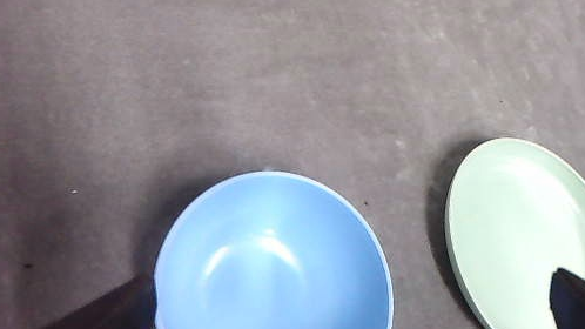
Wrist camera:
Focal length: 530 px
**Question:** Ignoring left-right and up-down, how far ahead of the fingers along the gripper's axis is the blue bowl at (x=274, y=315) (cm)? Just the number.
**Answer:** 17.1

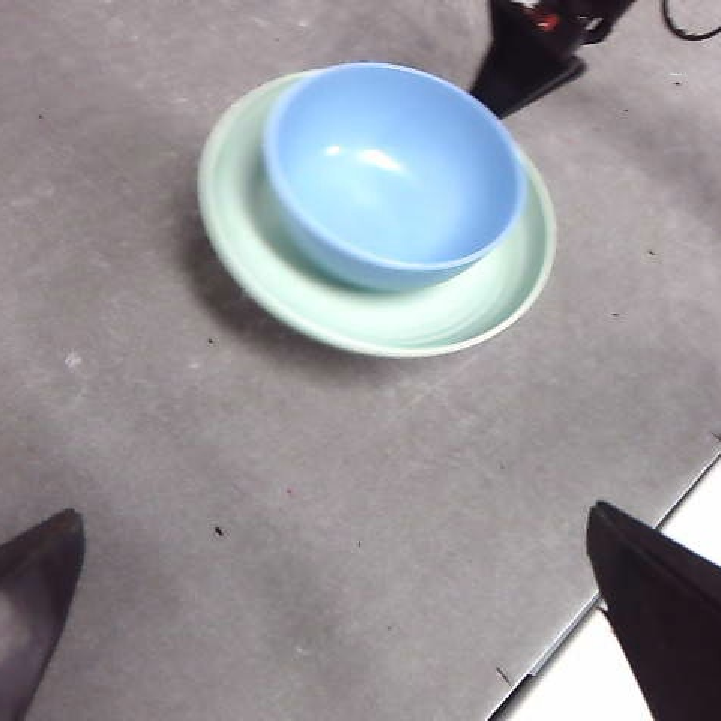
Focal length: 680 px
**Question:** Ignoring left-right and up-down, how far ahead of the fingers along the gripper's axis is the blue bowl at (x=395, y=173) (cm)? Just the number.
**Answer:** 35.6

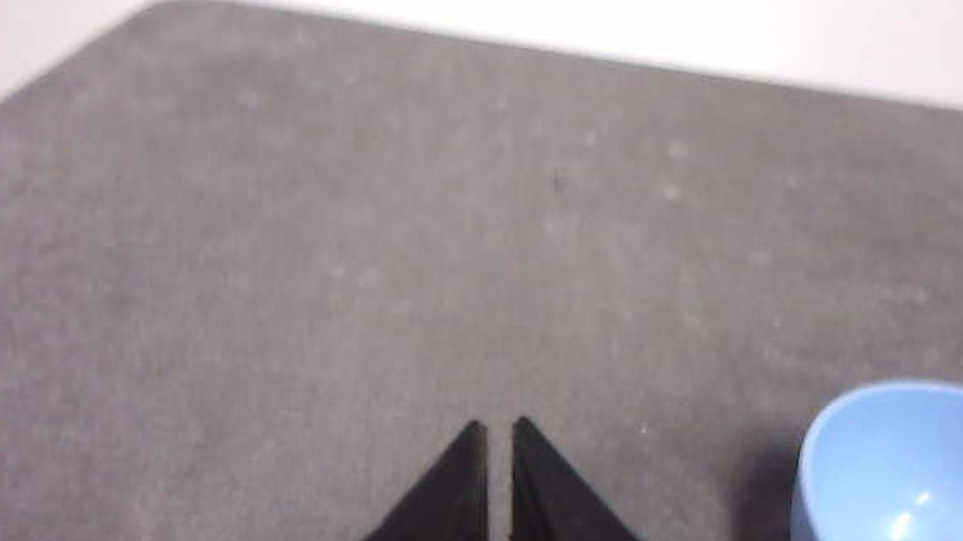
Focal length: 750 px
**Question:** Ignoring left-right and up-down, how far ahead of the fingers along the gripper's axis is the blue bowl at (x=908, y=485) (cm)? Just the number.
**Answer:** 12.1

